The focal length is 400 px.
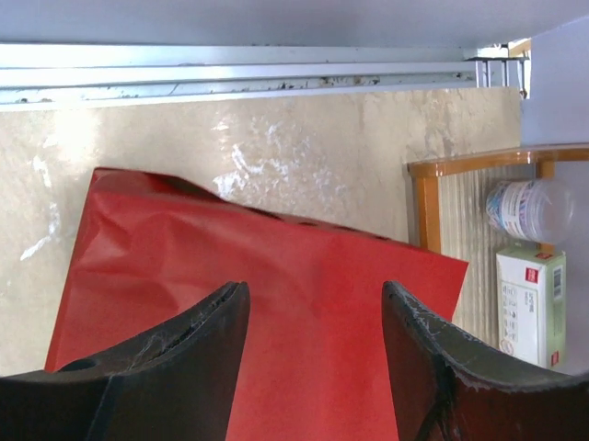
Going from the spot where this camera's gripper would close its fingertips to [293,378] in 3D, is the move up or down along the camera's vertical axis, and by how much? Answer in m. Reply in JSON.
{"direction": "down", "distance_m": 0.062}

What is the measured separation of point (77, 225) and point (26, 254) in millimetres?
30

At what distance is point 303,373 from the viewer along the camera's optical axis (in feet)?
0.728

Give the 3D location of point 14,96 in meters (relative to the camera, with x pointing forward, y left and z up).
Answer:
(0.249, 0.163, 0.073)

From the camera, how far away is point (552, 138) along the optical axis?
395 millimetres

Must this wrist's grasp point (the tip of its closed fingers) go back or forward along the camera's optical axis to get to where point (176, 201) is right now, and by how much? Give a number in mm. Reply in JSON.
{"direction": "forward", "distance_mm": 40}

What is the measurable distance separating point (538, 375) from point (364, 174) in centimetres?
27.2

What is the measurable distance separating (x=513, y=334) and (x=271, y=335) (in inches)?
11.10

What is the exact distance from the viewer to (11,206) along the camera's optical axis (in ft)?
0.761

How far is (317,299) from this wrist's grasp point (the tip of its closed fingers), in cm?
7.6

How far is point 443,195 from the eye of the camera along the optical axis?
341mm

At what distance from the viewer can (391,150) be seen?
0.333 meters

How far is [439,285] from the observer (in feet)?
0.854

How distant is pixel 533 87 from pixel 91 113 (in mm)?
423

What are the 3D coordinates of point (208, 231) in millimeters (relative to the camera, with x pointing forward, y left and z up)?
(192, 40, -5)

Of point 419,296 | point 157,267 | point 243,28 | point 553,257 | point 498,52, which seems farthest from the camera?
point 498,52

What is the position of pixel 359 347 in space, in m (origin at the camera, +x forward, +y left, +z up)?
(0.235, -0.040, -0.077)

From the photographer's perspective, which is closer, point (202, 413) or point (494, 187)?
point (202, 413)

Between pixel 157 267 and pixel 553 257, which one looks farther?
pixel 553 257

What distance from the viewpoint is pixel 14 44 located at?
0.833 ft

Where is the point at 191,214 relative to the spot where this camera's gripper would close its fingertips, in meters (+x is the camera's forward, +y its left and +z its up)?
(0.041, 0.055, 0.028)

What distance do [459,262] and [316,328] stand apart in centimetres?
11.7

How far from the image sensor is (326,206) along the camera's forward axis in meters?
0.313

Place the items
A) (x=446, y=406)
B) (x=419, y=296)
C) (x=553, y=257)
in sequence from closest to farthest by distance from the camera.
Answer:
(x=446, y=406)
(x=419, y=296)
(x=553, y=257)

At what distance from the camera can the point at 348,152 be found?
31.6 cm

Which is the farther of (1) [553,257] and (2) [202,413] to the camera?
(1) [553,257]
